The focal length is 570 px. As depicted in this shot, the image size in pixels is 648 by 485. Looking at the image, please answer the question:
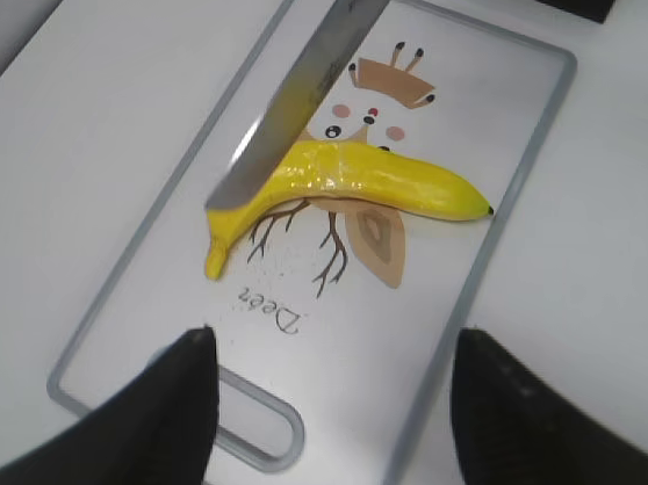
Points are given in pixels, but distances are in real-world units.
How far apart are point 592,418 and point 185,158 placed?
0.365 m

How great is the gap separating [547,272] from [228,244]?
204 millimetres

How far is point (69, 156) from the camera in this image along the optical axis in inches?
16.92

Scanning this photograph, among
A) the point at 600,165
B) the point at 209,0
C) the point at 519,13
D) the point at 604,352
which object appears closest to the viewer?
the point at 604,352

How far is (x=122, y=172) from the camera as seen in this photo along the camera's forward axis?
420mm

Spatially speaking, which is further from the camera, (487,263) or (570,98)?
(570,98)

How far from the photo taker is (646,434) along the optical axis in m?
0.328

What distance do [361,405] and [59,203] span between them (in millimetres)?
260

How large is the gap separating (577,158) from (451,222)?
0.095 metres

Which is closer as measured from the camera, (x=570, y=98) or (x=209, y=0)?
(x=570, y=98)

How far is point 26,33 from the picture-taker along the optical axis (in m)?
0.479

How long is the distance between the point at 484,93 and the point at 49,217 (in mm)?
325

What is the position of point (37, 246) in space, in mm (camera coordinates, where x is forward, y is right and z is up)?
(411, -205, -3)

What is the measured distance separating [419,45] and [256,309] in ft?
0.740

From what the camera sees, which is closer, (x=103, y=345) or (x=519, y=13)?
(x=103, y=345)

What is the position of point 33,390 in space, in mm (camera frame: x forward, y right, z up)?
(381, -191, -97)

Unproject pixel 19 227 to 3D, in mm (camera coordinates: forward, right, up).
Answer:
(417, -222, 11)

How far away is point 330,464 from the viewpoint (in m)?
0.342

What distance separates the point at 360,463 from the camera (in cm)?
34.0

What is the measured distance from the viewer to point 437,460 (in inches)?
13.36

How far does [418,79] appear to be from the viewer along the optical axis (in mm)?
409

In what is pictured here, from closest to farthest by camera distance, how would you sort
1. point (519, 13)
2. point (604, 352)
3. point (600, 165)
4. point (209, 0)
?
point (604, 352) → point (600, 165) → point (519, 13) → point (209, 0)

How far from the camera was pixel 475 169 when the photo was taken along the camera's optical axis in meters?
0.385
